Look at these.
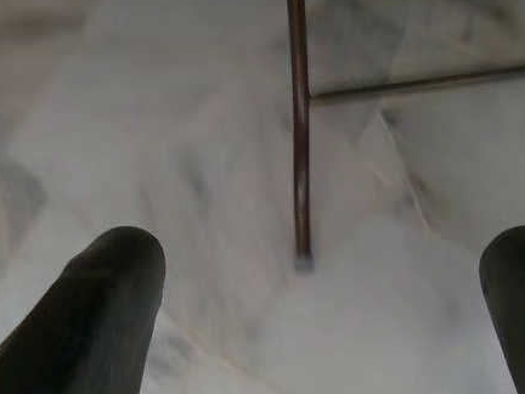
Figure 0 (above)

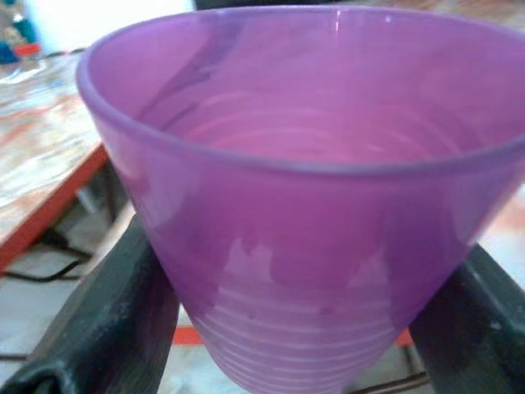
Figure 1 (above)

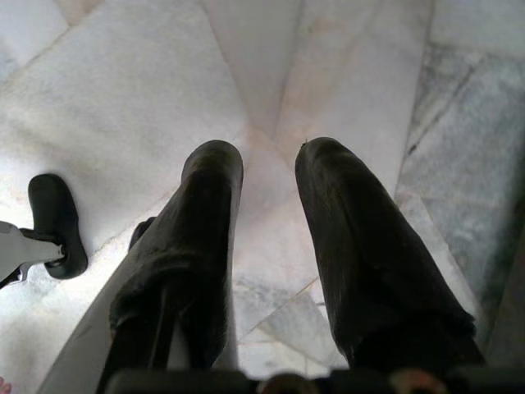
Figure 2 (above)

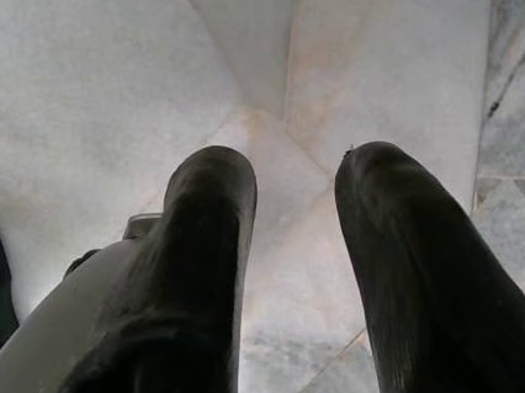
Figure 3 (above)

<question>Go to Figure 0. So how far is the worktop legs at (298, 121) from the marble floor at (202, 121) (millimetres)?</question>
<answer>238</answer>
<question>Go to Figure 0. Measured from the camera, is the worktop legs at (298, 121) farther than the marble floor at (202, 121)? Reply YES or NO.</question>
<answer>NO</answer>
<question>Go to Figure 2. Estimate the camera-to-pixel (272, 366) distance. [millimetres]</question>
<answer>691</answer>
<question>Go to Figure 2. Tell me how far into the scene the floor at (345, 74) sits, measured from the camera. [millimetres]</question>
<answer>621</answer>
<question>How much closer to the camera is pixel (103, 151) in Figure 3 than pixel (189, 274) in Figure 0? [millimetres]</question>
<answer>99</answer>
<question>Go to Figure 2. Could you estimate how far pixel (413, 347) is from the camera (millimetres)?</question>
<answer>75</answer>
